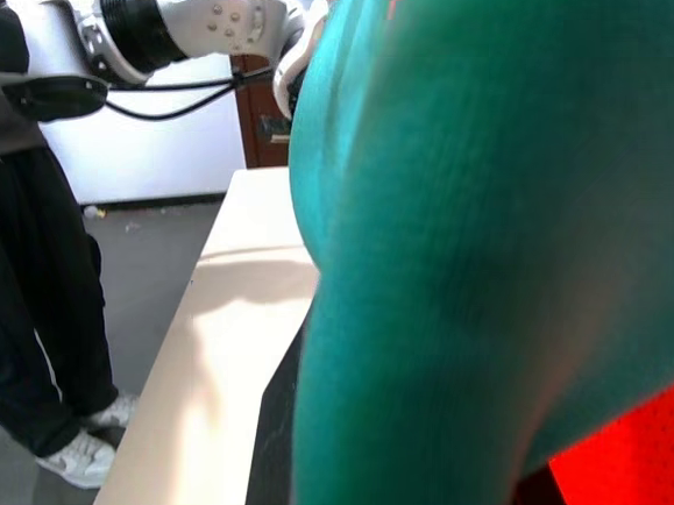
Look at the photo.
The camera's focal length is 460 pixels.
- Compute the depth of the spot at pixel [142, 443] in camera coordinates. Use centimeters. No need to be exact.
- 28 centimeters
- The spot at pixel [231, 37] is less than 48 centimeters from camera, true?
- Yep
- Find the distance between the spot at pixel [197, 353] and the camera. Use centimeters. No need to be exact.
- 35 centimeters
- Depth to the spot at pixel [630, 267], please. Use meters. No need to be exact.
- 0.06 meters
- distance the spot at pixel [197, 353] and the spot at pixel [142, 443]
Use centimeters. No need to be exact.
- 8 centimeters
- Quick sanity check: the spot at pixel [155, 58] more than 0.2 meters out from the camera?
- Yep
